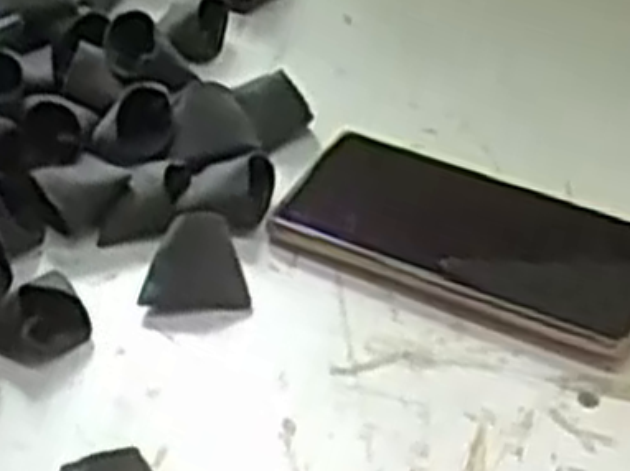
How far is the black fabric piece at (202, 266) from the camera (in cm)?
52.4
